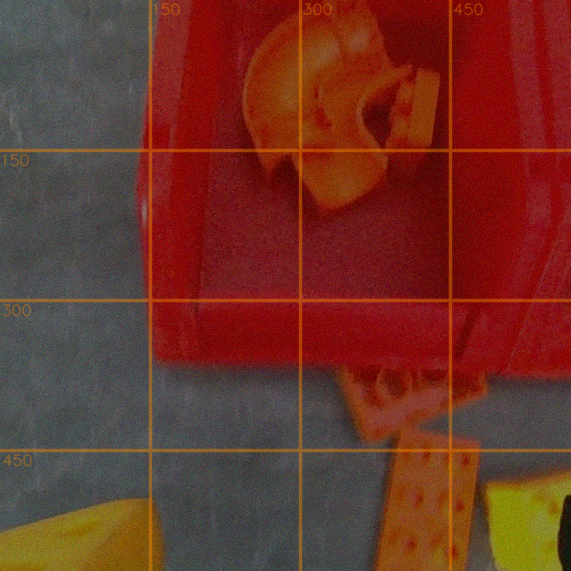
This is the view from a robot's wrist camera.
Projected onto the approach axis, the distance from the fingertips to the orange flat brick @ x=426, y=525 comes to four inches.
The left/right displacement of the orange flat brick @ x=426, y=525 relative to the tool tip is one inch to the right.
